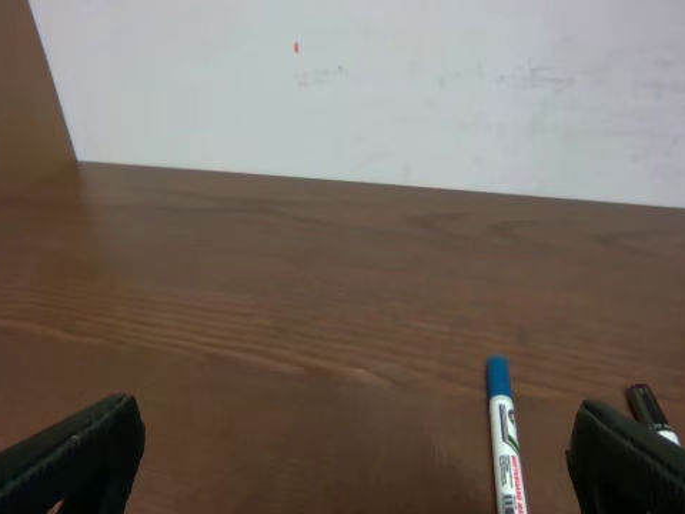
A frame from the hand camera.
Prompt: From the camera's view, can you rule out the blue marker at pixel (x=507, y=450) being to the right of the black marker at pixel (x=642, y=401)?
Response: yes

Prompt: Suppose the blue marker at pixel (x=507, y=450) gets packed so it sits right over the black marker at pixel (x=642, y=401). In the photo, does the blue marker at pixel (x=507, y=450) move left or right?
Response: right

